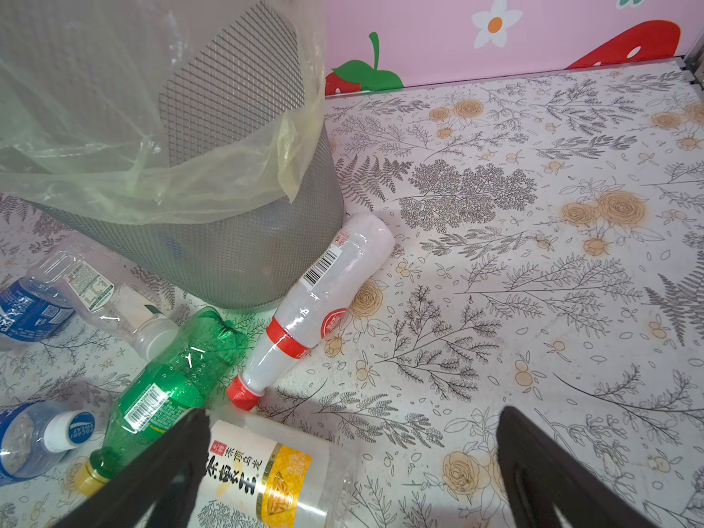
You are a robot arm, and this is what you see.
the white red-capped bottle left-right relation to gripper = left
gripper advance to level with the white red-capped bottle (centimetres) = 16
